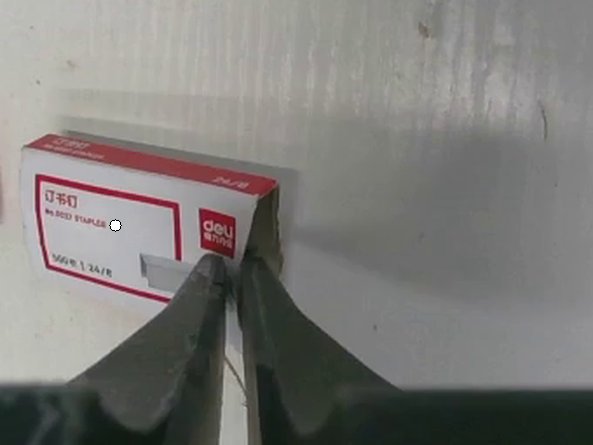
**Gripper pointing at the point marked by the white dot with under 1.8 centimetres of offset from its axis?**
no

